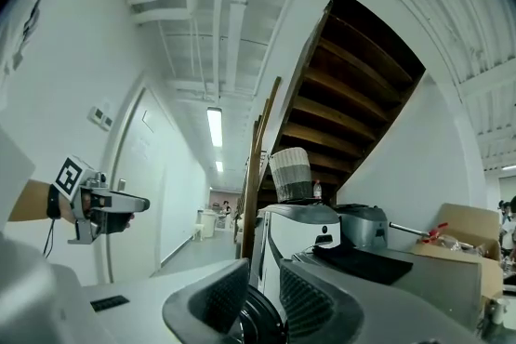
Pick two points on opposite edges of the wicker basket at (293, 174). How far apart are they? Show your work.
Physical size ≈ 33.6 cm
Opposite edges: (273, 179), (311, 171)
Apparent size = √((311 - 273)² + (179 - 171)²) = 39 px
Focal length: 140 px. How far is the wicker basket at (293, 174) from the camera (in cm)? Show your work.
Distance from the camera = focal length · physical size / apparent size = 140 · 33.6 / 39 = 120.6 cm
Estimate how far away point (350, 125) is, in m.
1.303
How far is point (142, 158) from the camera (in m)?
1.151
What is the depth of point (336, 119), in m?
1.250
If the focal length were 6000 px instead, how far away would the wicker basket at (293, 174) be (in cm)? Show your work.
Distance from the camera = focal length · physical size / apparent size = 6000 · 33.6 / 39 = 5169.2 cm
